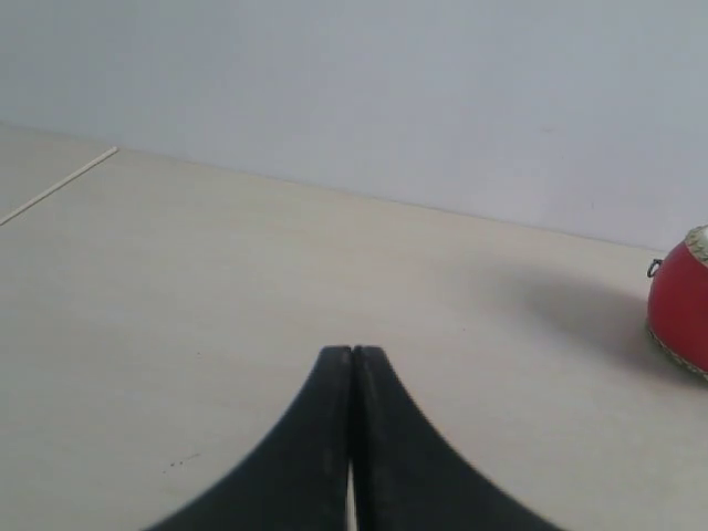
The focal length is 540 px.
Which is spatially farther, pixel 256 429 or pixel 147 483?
pixel 256 429

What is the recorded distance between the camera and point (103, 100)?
0.676 metres

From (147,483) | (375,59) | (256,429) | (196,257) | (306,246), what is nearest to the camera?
(147,483)

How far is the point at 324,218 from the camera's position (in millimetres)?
630

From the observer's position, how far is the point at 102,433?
0.334 metres

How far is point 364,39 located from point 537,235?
0.314 m

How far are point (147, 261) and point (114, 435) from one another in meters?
0.198

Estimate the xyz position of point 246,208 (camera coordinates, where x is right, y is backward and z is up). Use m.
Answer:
(-0.122, -0.622, 0.037)

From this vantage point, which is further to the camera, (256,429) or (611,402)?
(611,402)

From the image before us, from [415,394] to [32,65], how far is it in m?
0.600

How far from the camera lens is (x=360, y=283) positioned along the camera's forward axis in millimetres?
521

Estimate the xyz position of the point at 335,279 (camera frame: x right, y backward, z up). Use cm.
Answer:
(-1.6, -52.0, -3.7)

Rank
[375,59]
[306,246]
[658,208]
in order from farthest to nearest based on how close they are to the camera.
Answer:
[658,208]
[375,59]
[306,246]

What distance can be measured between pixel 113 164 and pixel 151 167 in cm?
4.4

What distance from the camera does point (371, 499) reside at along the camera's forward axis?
0.071 metres

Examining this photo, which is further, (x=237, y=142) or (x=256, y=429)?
(x=237, y=142)

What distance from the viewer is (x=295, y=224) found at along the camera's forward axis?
1.995 feet

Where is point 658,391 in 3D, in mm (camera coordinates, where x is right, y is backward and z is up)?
(250, -449, -123)

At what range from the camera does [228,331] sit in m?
0.432

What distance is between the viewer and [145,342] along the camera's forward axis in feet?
1.338

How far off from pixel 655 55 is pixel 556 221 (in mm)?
215

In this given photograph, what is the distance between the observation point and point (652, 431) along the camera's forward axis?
0.406m

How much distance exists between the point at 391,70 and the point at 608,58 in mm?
237
